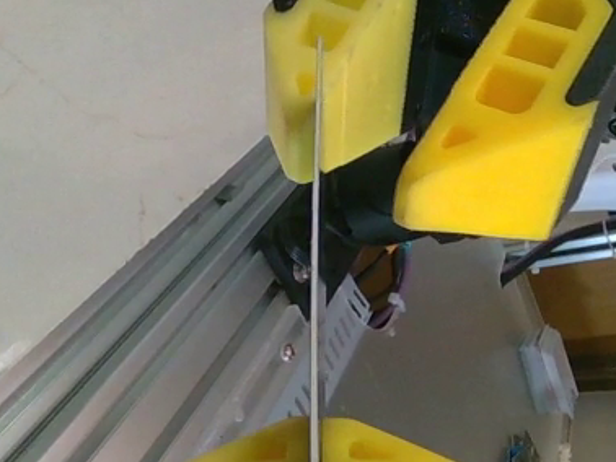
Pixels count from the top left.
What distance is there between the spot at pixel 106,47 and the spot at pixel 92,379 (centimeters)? 15.9 centimeters
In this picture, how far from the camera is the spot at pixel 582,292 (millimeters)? 933 millimeters
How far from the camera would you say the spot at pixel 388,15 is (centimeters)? 14.5 centimeters
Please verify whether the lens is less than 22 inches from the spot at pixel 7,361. yep
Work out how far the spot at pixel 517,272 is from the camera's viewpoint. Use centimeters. 71.7 centimeters
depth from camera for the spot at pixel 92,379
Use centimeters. 27.4 centimeters
